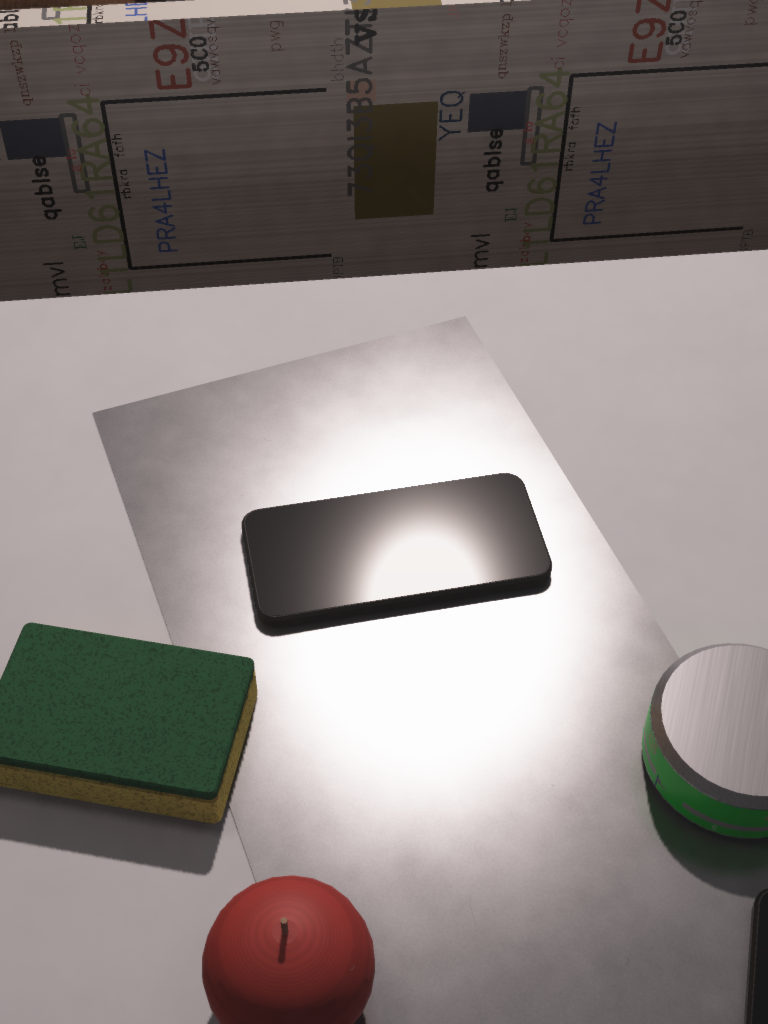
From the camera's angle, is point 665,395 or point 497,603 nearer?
point 497,603

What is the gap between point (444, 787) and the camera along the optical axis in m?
0.63

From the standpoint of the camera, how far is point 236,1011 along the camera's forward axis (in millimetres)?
516

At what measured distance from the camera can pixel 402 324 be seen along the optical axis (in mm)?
828

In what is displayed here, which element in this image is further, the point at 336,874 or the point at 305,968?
the point at 336,874

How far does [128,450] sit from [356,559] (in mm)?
150

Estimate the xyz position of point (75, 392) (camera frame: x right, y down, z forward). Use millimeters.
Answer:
(-175, -68, 789)

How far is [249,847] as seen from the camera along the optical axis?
609 millimetres

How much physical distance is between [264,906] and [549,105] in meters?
0.57

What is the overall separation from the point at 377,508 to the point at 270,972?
27.5 cm

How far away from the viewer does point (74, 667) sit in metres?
0.64

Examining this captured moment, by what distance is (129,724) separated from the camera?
0.62 metres

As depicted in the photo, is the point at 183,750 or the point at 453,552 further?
the point at 453,552

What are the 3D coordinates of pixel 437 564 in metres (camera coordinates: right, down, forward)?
(0.027, 0.026, 0.700)

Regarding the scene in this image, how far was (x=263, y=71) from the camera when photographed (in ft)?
2.81

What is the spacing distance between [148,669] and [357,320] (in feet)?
0.93

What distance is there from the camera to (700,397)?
790 millimetres
